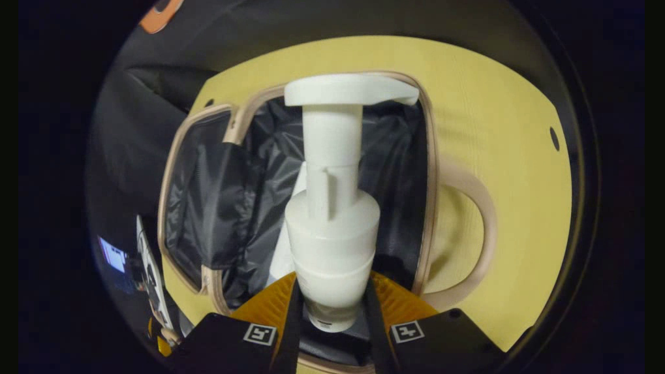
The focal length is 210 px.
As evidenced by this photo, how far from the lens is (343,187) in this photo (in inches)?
2.93

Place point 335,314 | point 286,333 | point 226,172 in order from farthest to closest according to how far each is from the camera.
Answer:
point 226,172, point 335,314, point 286,333

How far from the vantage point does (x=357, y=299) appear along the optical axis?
0.335 ft

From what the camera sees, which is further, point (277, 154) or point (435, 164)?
point (277, 154)

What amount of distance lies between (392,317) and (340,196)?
6.6cm

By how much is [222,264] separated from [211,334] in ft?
0.503

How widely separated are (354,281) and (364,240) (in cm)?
2.8

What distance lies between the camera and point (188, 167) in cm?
24.2

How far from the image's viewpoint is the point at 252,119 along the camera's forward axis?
21.0cm

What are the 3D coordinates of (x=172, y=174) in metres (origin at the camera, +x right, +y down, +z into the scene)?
(-0.243, -0.027, 0.260)

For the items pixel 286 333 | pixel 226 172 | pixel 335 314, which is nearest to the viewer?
pixel 286 333

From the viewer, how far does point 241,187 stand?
20.5cm

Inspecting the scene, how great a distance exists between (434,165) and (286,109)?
0.162m

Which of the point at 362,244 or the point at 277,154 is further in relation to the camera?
the point at 277,154

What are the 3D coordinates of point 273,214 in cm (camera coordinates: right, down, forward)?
(-6.1, 3.2, 21.7)

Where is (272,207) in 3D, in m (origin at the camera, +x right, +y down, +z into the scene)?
(-0.063, 0.023, 0.219)

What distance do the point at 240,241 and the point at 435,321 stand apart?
20.2 centimetres

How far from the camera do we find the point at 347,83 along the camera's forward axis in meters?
0.056

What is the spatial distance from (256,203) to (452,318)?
0.210 metres

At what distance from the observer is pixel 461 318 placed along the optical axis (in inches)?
2.37

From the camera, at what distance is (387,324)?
0.234 feet

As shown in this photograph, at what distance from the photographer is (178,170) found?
0.254 metres

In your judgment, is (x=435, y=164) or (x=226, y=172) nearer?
(x=435, y=164)
